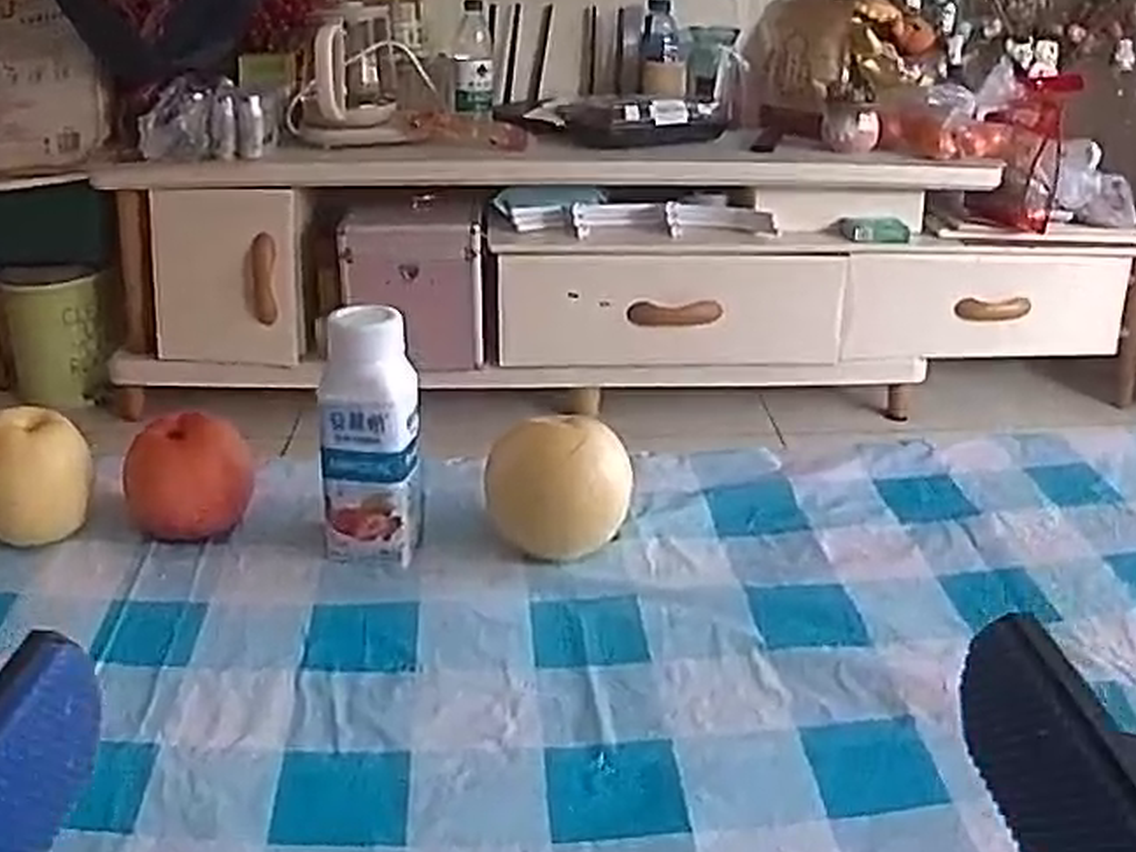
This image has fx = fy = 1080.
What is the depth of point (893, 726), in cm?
43.4
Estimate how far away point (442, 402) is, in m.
1.77
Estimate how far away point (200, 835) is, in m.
0.38
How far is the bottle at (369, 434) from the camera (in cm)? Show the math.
Physical span: about 13.4 cm
Opposite edges: (369, 305), (369, 554)
Span in the image = 554 - 305 = 249 px
Depth = focal length * physical span / span in the image = 1080 * 13.4 / 249 = 58.1 cm
